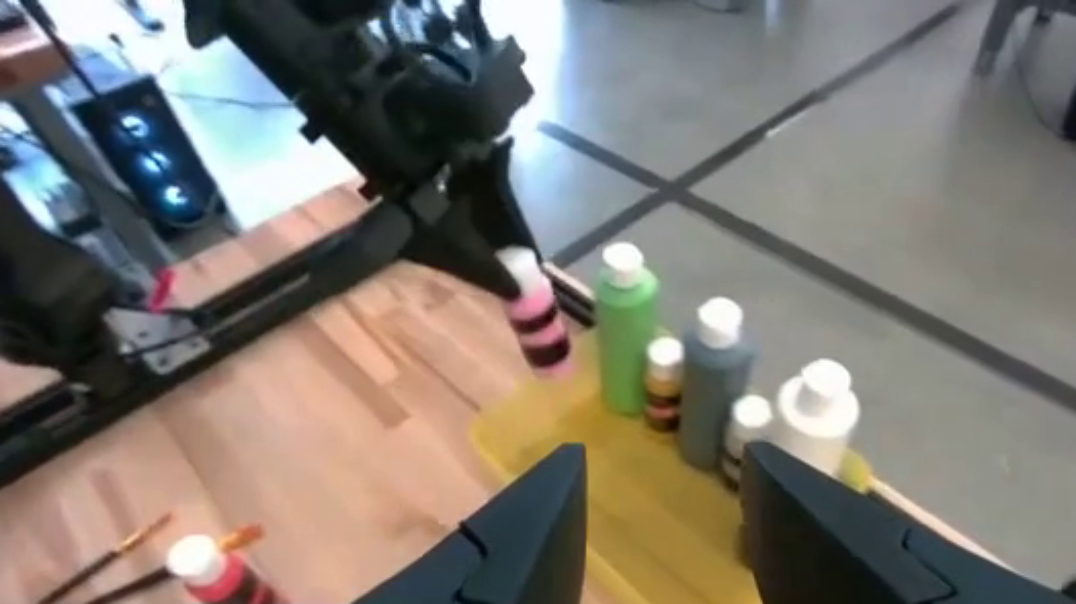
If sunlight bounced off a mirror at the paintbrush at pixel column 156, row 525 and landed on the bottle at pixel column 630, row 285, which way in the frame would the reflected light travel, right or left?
right

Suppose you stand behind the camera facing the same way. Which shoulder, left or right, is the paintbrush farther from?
right

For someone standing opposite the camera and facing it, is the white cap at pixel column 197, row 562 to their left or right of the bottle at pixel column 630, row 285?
right

